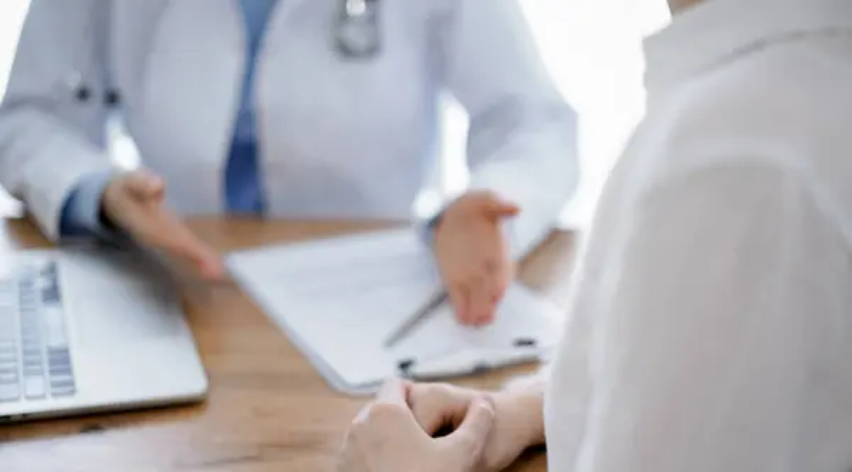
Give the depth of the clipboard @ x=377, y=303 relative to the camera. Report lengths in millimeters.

1920 millimeters

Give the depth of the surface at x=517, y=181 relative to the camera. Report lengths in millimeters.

2159 millimeters

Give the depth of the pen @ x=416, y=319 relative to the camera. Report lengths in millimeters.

1886 millimeters

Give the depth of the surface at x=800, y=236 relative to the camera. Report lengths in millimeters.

1245 millimeters

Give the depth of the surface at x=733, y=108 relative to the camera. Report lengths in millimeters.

1272 millimeters

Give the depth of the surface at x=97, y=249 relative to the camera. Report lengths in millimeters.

2031 millimeters

